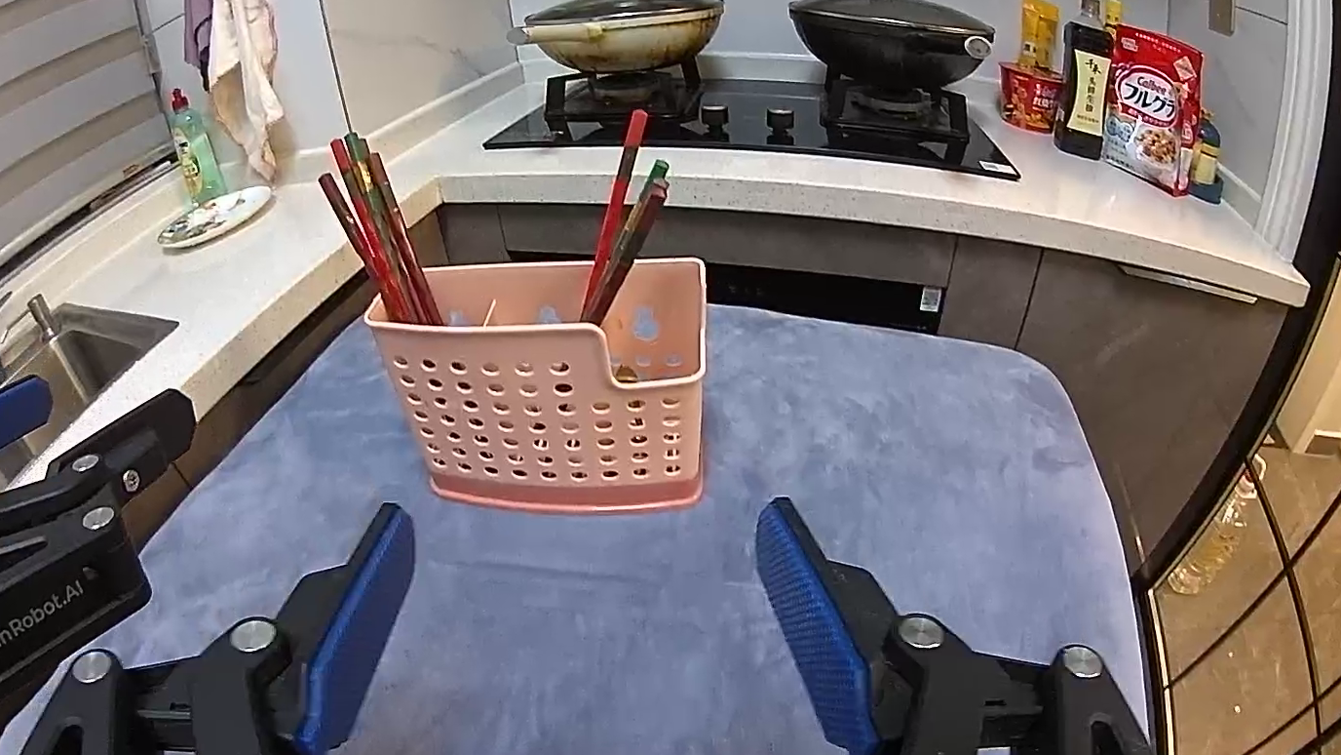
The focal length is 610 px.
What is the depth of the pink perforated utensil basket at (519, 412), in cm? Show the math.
Actual size ≈ 17.8 cm
Opposite edges: (397, 392), (702, 383)
Apparent size = √((702 − 397)² + (392 − 383)²) = 305 px
Distance from the camera = focal length × actual size ÷ apparent size = 610 × 17.8 ÷ 305 = 35.6 cm
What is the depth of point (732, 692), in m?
0.274
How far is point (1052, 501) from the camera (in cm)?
32.3
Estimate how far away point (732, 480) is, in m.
0.392
